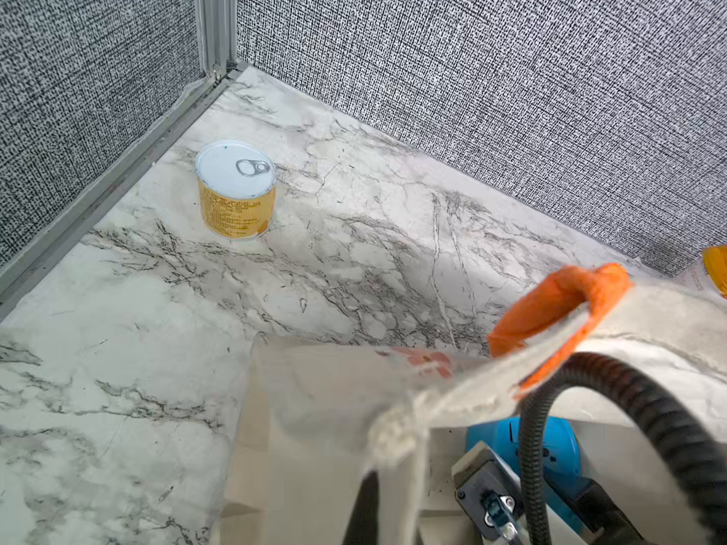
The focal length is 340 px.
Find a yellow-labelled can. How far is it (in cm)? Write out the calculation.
Pixel: (238, 189)
Edges: (199, 190), (275, 190)
Apparent span = 275 - 199 = 76 px
Actual span ≈ 7.0 cm
Distance from the camera = focal length · actual span / apparent span = 340 · 7.0 / 76 = 31.3 cm
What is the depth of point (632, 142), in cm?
53.2
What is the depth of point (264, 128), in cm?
46.0
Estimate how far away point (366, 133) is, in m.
0.53
